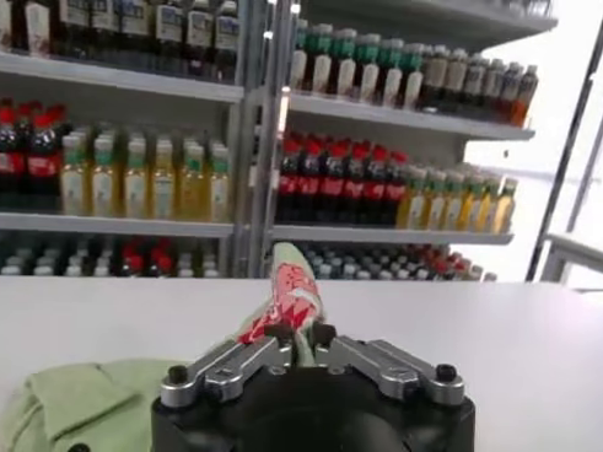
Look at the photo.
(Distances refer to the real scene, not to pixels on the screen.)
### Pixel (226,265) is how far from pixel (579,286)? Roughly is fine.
246 centimeters

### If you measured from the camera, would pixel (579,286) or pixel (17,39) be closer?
pixel (17,39)

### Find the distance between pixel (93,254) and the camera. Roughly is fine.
114 centimeters

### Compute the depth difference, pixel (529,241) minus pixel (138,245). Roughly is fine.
116 centimeters

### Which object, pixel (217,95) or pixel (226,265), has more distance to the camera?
pixel (226,265)

